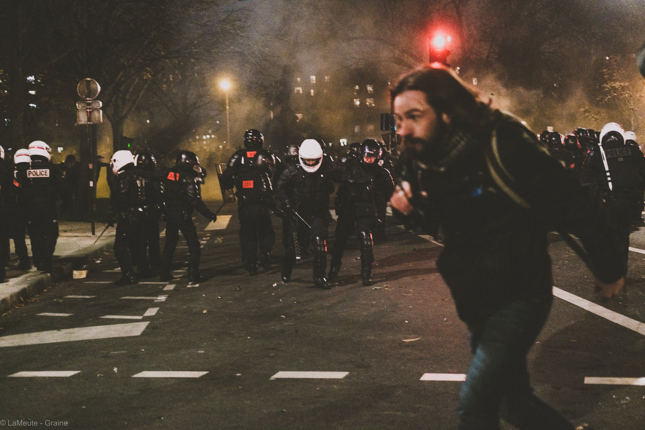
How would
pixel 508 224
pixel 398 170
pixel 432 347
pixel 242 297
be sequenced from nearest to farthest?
1. pixel 508 224
2. pixel 398 170
3. pixel 432 347
4. pixel 242 297

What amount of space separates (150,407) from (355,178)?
4.85m

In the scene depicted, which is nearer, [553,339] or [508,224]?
[508,224]

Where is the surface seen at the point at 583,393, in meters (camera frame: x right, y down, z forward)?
(1.55, 1.06, 4.34)

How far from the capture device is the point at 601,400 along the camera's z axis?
421 cm

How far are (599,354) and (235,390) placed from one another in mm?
2643

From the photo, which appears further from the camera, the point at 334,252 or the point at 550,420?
the point at 334,252

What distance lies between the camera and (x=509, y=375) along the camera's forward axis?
248cm

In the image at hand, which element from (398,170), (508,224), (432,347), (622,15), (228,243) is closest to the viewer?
(508,224)

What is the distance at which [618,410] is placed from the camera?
13.2ft

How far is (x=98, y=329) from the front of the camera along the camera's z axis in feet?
22.2

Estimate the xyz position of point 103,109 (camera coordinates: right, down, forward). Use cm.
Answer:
(-837, -405, 2800)

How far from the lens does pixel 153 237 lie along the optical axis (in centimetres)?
1019

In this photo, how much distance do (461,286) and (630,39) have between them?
105 ft

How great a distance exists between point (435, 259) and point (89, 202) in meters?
13.8

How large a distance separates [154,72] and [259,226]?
19.0 metres

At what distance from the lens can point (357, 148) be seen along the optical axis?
12945mm

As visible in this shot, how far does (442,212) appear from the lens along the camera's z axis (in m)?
2.56

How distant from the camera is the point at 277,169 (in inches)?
520

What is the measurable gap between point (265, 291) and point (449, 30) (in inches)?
939

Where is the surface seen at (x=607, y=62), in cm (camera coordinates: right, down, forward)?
(1281, -686, 3284)

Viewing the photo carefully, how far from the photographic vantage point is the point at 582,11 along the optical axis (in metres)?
29.3

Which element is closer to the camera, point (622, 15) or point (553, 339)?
point (553, 339)
